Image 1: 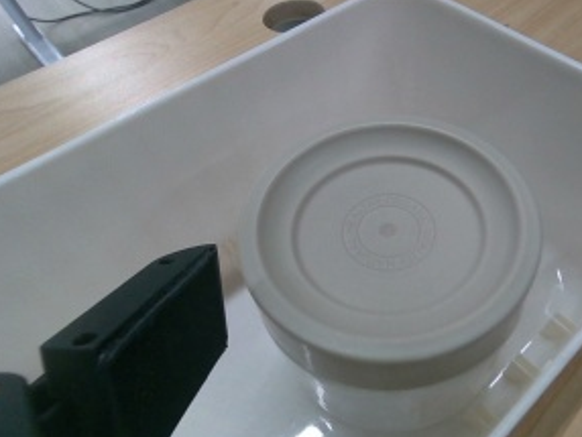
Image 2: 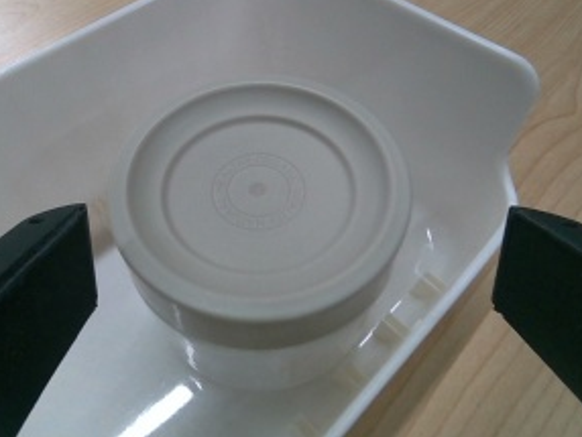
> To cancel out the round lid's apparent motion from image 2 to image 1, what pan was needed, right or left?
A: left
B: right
B
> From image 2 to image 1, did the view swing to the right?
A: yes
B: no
B
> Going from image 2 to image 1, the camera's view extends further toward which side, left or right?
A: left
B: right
A
